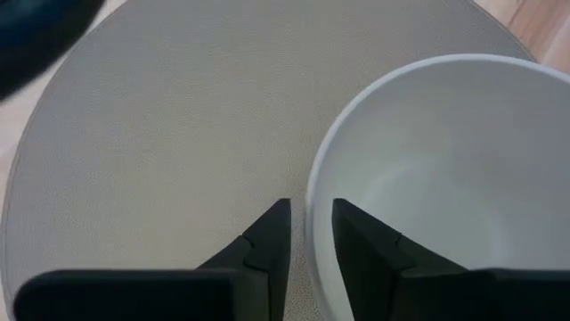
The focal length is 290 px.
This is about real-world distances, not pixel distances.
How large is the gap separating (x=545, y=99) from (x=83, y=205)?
0.859ft

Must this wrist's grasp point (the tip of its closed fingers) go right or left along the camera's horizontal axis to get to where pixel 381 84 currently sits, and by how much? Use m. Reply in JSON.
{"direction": "right", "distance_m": 0.031}

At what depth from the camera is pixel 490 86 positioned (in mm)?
134

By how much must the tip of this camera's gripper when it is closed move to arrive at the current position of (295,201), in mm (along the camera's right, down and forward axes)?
(-5, 5, 76)

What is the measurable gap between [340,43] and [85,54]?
19.2 centimetres

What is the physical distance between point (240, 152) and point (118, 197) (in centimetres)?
8.5

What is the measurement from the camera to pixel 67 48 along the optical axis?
0.712 ft

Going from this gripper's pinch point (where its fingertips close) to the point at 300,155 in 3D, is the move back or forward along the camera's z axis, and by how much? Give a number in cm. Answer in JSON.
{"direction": "forward", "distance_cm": 8.3}

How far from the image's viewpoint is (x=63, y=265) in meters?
0.18

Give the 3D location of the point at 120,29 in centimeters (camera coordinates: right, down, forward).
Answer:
(-12.8, -10.3, 22.0)

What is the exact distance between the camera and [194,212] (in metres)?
0.18

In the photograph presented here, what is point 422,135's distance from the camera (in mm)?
155

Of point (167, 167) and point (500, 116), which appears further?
point (167, 167)

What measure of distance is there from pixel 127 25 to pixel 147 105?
2.85 inches

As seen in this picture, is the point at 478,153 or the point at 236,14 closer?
the point at 478,153

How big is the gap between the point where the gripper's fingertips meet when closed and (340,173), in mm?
38

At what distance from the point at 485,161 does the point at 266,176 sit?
0.13 meters

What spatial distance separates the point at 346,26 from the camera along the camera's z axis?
219 millimetres

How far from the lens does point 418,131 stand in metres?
0.15

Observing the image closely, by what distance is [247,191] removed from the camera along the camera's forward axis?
0.613 ft

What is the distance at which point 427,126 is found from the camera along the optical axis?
15.2 cm

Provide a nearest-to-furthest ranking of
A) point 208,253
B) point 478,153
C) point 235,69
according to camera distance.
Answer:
point 478,153 < point 208,253 < point 235,69

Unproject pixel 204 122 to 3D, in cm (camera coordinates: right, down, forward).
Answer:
(-5.7, -2.8, 20.0)

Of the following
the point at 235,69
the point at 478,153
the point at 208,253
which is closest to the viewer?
the point at 478,153

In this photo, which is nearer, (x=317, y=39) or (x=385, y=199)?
(x=385, y=199)

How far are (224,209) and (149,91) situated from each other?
10.3 cm

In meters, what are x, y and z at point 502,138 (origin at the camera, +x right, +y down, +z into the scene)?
(0.112, -0.013, 0.148)
